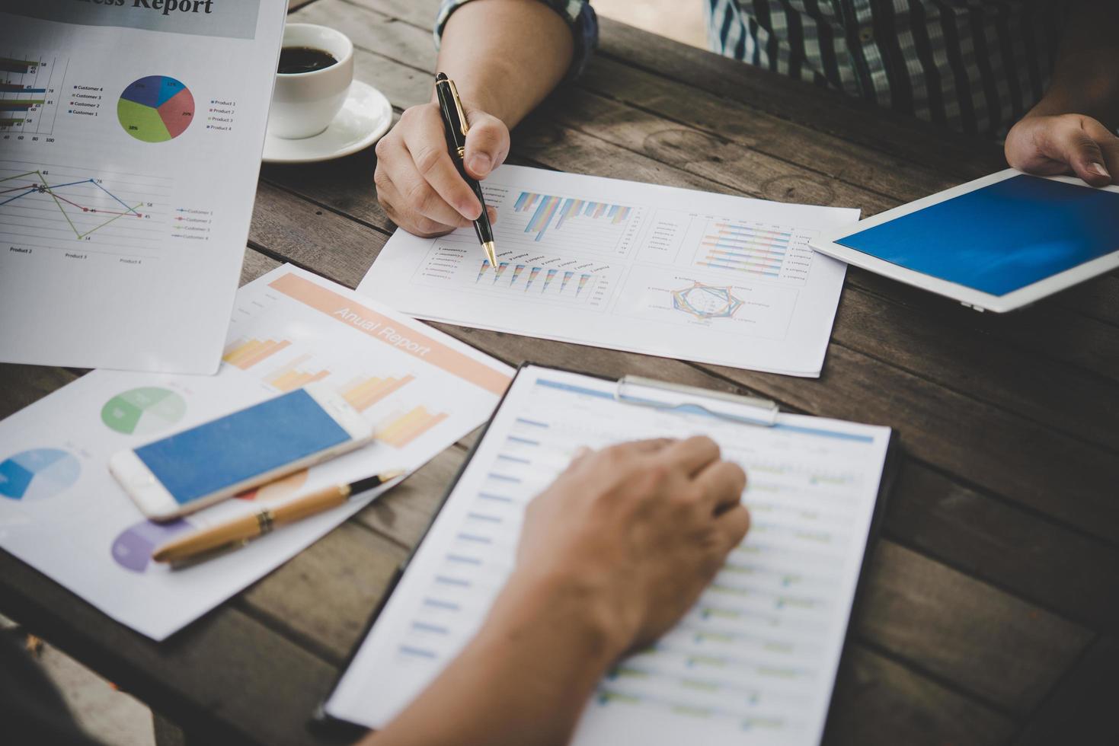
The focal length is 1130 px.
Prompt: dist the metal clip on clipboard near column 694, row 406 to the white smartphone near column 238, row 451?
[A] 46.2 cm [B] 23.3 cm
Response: B

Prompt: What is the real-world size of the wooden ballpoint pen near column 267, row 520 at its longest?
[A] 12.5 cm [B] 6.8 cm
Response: A

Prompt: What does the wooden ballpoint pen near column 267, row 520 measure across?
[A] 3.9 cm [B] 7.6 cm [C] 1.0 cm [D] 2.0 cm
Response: C

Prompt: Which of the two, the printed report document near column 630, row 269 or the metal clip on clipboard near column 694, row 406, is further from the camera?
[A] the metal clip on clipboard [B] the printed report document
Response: B

